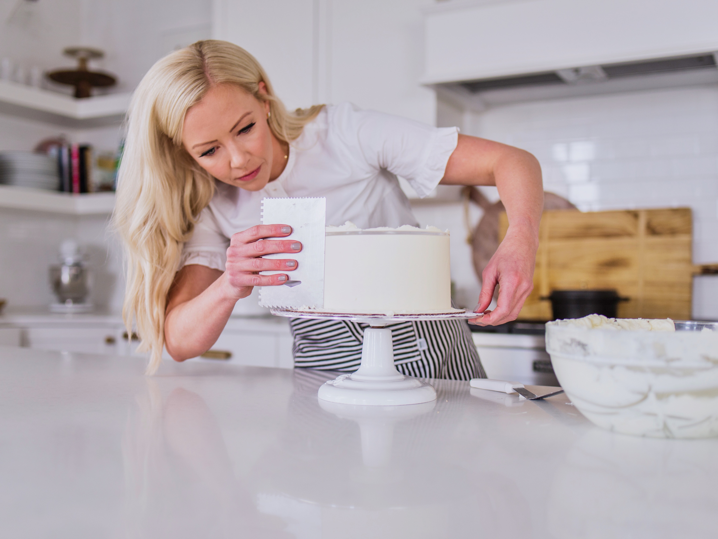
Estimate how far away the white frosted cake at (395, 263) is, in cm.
76.5
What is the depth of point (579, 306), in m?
2.08
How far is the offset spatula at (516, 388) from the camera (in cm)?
89.2
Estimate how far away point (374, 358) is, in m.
0.81
